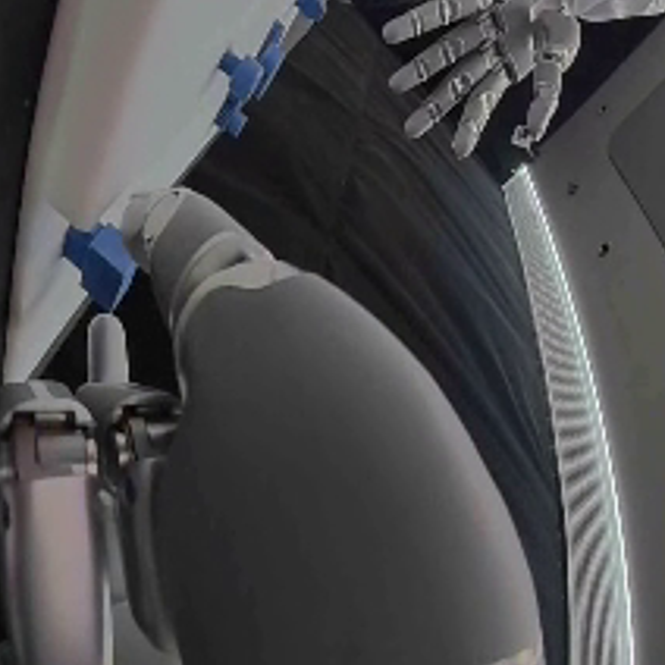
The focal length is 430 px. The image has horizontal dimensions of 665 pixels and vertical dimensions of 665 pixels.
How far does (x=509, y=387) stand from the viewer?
1.640 m

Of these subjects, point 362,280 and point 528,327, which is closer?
point 362,280

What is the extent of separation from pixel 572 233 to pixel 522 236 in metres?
0.377

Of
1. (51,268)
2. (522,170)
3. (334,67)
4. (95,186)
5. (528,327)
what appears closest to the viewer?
(95,186)

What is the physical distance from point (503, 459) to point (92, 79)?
151.8cm

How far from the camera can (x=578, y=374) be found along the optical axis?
6.160 feet

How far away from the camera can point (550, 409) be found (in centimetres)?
191.9

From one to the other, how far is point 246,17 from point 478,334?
5.131ft

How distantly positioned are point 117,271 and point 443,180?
2.056m

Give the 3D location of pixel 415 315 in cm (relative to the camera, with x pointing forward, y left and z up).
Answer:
(128.2, -24.9, 4.1)

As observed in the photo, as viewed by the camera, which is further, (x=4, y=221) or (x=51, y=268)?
(x=51, y=268)

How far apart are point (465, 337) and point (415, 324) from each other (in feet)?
1.065

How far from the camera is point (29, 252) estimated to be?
10.4 cm

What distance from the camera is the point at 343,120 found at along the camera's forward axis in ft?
4.785

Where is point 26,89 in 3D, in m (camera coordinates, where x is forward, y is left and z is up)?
(0.070, 0.064, 0.045)

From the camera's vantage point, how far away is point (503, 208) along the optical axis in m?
2.737

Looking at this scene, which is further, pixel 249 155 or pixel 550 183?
pixel 550 183

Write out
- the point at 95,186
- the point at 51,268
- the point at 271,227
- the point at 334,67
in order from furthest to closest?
the point at 334,67 → the point at 271,227 → the point at 51,268 → the point at 95,186

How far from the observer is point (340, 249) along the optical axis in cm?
112.2

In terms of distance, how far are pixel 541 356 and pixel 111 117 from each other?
7.611 ft

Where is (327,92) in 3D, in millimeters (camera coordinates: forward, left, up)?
(1473, -10, 694)

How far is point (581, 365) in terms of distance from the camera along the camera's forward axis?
1892mm

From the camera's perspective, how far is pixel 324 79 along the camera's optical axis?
150.9 cm
